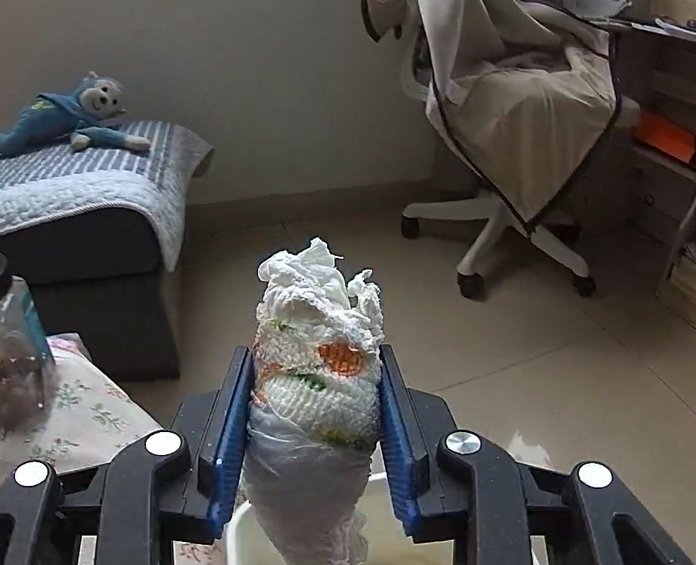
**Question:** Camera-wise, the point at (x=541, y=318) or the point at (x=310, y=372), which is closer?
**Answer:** the point at (x=310, y=372)

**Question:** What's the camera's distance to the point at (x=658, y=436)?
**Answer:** ~0.660 metres

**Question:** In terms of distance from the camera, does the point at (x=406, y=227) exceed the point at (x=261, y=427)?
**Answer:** yes

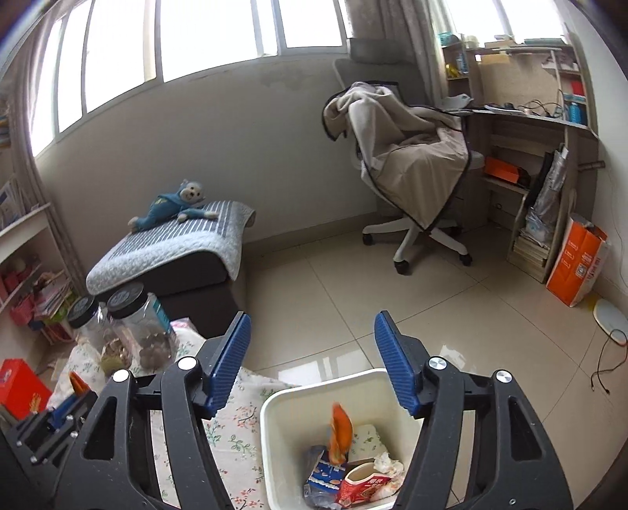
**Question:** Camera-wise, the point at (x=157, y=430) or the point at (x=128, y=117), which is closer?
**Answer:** the point at (x=157, y=430)

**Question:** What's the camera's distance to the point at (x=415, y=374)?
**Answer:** ~0.072 metres

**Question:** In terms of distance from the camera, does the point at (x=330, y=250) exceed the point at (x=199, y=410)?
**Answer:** yes

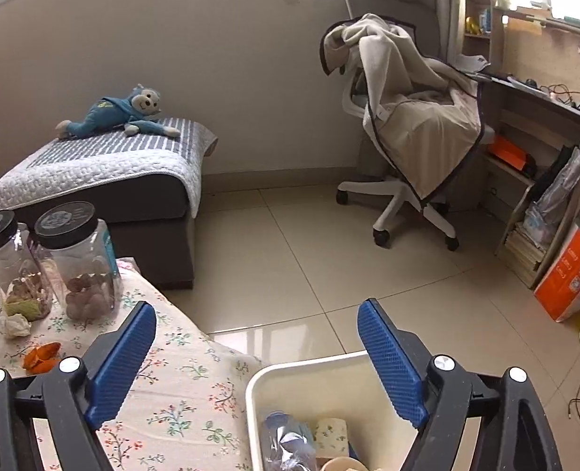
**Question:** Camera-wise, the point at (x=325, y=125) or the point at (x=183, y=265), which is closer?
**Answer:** the point at (x=183, y=265)

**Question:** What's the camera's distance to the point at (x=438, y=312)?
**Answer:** ~0.784 metres

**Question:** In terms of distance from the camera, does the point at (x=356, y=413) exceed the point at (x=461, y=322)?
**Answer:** no

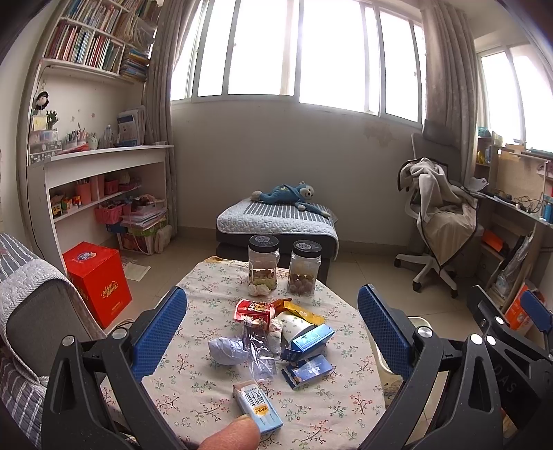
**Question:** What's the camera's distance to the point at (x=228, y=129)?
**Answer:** ~1.365 metres

